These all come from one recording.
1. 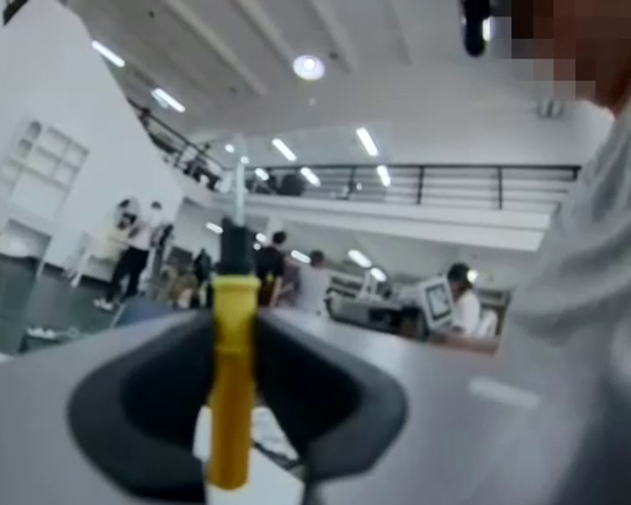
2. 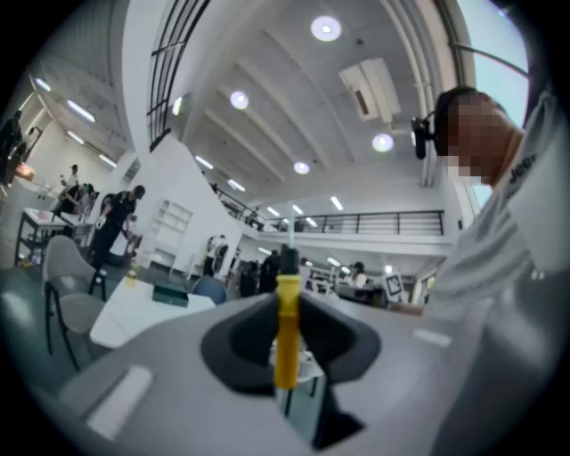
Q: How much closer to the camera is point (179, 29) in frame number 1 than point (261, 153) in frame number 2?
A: 2.28 metres.
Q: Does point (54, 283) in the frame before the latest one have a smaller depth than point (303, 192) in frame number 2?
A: Yes.
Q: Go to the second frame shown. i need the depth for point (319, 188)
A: 5.95 metres.
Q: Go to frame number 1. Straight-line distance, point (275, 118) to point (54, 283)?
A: 6.15 metres.
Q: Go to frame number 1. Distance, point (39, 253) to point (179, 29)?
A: 6.01 metres.
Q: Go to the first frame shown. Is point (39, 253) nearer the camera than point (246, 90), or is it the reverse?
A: Point (39, 253).
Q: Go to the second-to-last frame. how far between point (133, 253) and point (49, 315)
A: 1.73 metres.
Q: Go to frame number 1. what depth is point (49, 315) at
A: 1.53 metres.
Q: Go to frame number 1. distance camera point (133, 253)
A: 3.11 metres.
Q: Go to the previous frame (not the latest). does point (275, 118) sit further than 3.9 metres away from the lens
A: Yes.
